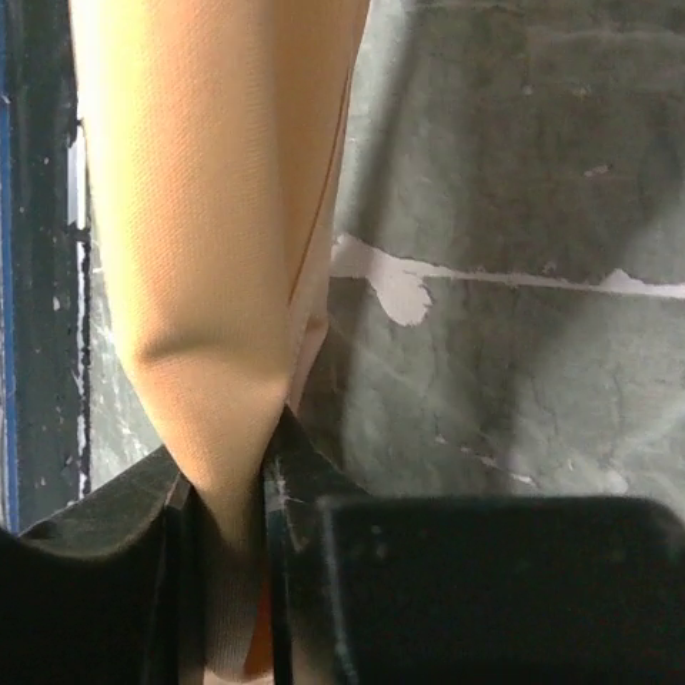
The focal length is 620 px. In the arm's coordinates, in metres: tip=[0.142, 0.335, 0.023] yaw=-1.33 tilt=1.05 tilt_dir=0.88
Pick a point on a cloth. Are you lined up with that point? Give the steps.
Cloth: at (213, 77)
Where the gripper would land if lowered straight down: (281, 409)
Gap right in the image ≈ 0.050 m (as if seen from straight overhead; perspective puts the point's pixel left of the landing spot)
Gap up in the image ≈ 0.058 m
Image right, in the arm's axes = (cos(yaw), sin(yaw)) = (cos(-1.33), sin(-1.33)) = (0.238, -0.971)
Image up, in the arm's axes = (-sin(yaw), cos(yaw)) = (0.971, 0.238)
Move = gap right × image right + gap up × image up = 0.050 × (0.238, -0.971) + 0.058 × (0.971, 0.238) = (0.068, -0.035) m
New position = tip + move = (0.142, 0.335) + (0.068, -0.035) = (0.210, 0.300) m
Length of the move = √(0.068² + (-0.035)²) = 0.076 m
Lined up (within 0.02 m)? 0.076 ≥ 0.02, so no
